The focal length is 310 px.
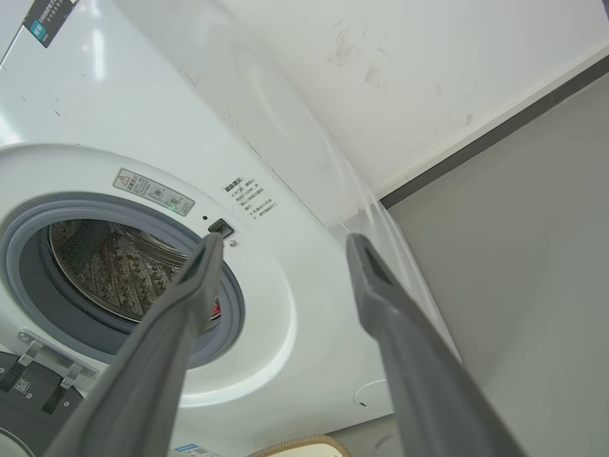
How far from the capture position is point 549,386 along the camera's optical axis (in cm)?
46.7

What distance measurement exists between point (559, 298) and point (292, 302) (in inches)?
18.40

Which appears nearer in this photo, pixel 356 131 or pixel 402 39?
pixel 402 39

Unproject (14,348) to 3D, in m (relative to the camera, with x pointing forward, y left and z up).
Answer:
(0.465, 0.478, -0.200)

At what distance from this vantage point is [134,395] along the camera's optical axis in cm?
5.7

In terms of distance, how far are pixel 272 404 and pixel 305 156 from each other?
0.423 metres

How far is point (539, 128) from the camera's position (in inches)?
32.47

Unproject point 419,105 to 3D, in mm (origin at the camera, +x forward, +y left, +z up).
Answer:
(846, -303, 329)

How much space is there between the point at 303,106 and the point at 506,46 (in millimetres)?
513

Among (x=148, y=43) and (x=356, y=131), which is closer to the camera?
(x=148, y=43)

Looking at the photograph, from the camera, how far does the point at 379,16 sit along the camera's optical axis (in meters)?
0.734

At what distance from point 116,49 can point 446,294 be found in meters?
0.699

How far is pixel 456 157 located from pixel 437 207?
0.536 ft

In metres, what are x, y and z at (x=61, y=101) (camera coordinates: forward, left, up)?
(0.251, 0.212, 0.111)

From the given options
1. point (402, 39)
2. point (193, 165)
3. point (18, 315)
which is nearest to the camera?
point (193, 165)

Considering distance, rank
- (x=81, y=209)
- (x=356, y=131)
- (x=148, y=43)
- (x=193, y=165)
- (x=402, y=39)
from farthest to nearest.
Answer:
(x=356, y=131) > (x=402, y=39) > (x=81, y=209) > (x=193, y=165) > (x=148, y=43)

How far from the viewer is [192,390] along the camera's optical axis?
1.795 ft

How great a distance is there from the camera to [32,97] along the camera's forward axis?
9.78 inches

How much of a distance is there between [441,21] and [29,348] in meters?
1.063

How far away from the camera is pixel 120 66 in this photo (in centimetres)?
23.8

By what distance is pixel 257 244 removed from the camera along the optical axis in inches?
14.15

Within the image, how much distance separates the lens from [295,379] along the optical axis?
489 millimetres

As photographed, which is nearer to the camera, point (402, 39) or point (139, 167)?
point (139, 167)
